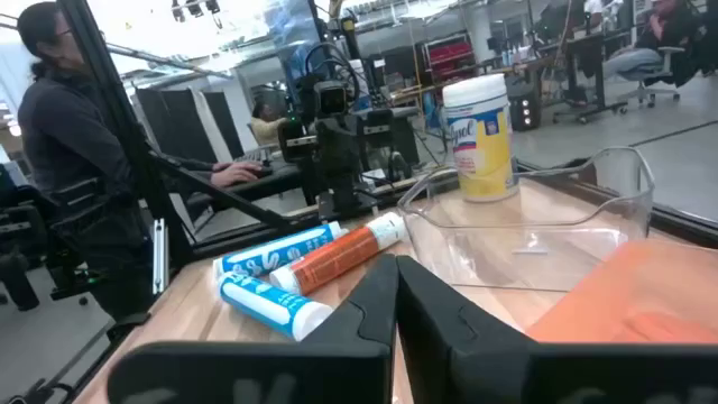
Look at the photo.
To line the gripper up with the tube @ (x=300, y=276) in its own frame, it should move 9 centimetres to the left and 21 centimetres down.
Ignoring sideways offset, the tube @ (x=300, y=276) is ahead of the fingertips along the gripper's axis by 34 centimetres.
